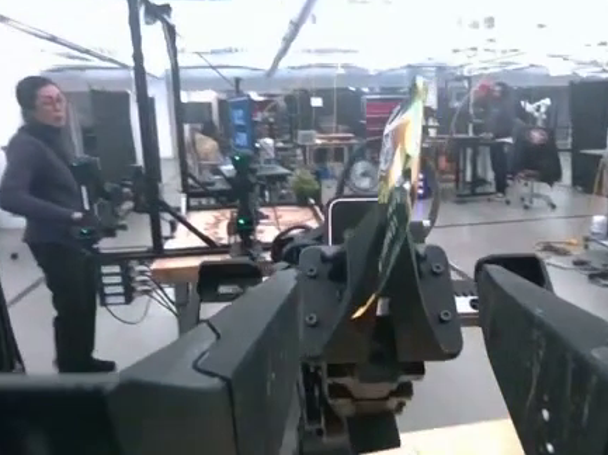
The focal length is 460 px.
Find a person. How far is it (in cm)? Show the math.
Pixel: (49, 208)
Edge pixels: (24, 234), (93, 218)
Size in pixels = √((93 − 24)² + (234 − 218)²) = 71 px
Physical size ≈ 28.2 cm
Distance = focal length × physical size / size in pixels = 460 × 28.2 / 71 = 182.7 cm
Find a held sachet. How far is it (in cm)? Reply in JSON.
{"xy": [396, 157], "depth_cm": 15.1}
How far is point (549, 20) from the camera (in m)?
4.808
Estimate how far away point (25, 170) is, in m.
1.824
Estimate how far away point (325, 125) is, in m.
4.989
